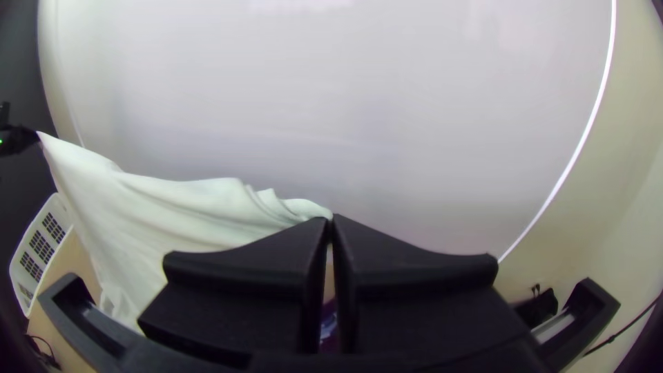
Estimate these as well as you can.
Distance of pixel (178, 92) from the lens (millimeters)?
435 millimeters
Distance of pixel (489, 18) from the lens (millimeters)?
279 millimeters
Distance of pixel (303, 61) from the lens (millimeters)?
373 millimeters
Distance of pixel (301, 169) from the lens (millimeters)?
502 millimeters
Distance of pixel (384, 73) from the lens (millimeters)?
366 millimeters
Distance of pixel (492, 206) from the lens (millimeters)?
502 millimeters
